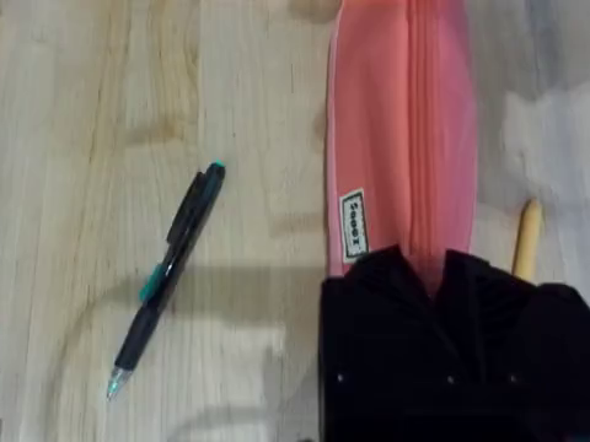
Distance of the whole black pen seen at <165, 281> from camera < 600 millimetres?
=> yes
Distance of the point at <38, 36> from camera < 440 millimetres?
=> yes
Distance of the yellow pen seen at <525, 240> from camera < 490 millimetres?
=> yes
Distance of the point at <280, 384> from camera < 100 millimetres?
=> no
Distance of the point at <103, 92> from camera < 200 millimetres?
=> no
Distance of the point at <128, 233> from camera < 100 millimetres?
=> no
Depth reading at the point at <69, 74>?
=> approx. 295 millimetres
